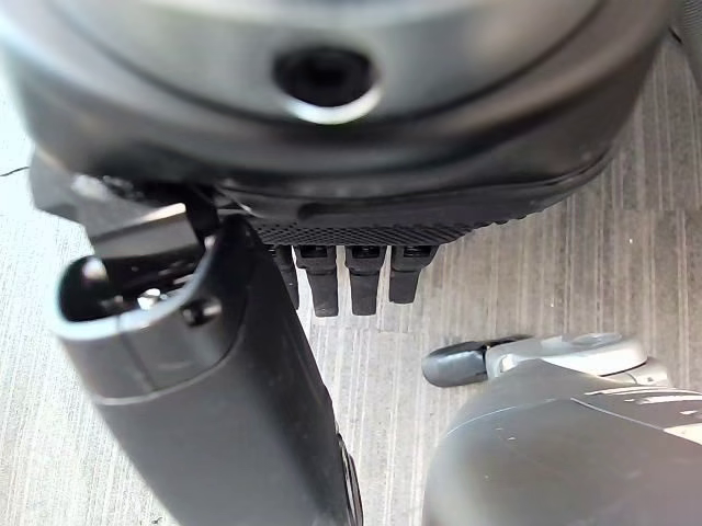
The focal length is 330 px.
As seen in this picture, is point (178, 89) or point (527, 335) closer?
point (178, 89)

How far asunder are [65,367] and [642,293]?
1.050 metres

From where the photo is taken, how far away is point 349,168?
0.180ft

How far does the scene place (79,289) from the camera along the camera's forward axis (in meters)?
0.049

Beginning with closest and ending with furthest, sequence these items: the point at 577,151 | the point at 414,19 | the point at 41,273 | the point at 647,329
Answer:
the point at 414,19, the point at 577,151, the point at 647,329, the point at 41,273

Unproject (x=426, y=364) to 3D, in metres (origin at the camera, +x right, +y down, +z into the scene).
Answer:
(0.128, 0.152, 0.561)

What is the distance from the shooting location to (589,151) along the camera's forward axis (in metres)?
0.066

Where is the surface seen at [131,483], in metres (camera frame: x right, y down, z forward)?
(-0.390, 0.372, 0.589)

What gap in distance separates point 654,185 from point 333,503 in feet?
2.468

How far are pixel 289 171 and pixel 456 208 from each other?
0.123 feet

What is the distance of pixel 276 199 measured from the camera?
6.3 centimetres

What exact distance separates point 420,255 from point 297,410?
0.085 metres

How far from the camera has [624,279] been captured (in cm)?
55.5

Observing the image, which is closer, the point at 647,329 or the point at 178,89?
the point at 178,89

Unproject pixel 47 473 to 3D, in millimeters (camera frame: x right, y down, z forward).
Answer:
(-559, 369, 605)

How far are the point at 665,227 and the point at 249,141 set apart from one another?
75.0 centimetres

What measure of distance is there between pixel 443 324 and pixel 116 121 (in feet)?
1.887

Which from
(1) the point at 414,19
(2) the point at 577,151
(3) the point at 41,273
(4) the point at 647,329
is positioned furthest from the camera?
(3) the point at 41,273

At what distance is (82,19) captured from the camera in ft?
0.122

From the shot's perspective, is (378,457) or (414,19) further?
(378,457)

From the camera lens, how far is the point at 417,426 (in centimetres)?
56.3

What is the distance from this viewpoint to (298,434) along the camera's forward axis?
0.201 ft

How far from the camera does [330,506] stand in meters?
0.070
